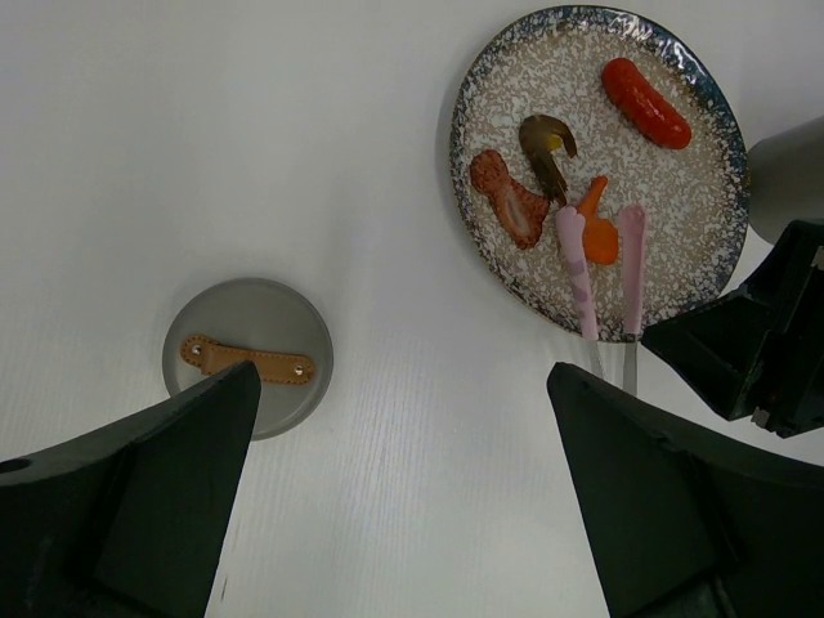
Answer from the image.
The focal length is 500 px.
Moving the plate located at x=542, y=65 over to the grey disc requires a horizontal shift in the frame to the left.
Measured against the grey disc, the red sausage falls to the right in the image.
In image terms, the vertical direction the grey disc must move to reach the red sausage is up.
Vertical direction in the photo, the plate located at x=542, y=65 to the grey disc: down.
